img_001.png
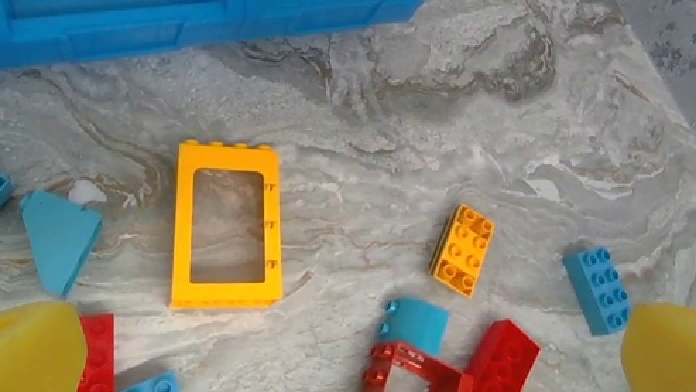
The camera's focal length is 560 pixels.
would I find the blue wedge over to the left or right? Left.
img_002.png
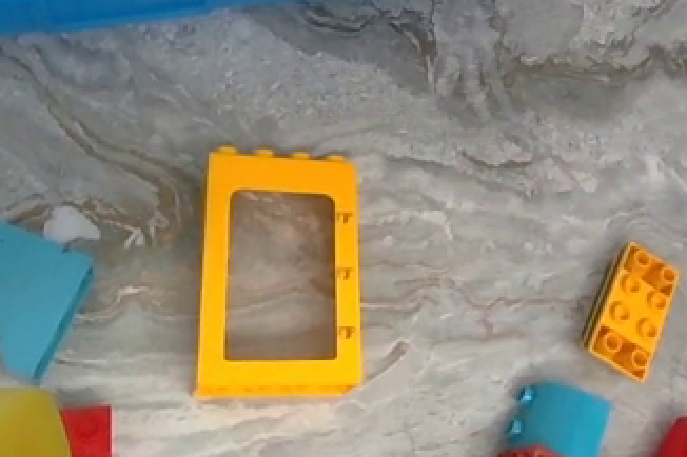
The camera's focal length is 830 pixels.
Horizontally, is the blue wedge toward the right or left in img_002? Left.
